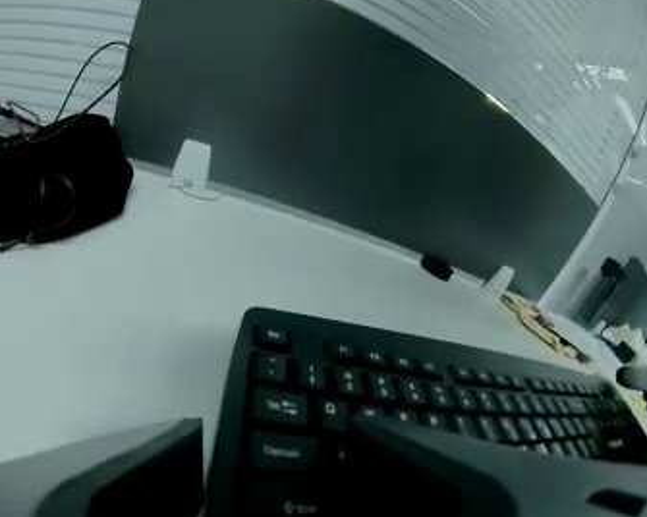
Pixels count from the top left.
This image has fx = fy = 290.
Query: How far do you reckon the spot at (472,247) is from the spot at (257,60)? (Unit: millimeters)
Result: Roughly 408 mm in a straight line.
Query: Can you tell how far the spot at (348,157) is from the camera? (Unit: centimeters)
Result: Close to 35.1 cm.
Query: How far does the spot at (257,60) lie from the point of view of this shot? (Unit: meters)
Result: 0.274 m or so.
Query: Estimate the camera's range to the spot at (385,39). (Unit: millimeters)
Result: About 290 mm.
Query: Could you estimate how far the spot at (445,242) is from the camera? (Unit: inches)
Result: 17.6 in, roughly.
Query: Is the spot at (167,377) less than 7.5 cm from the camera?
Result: nope
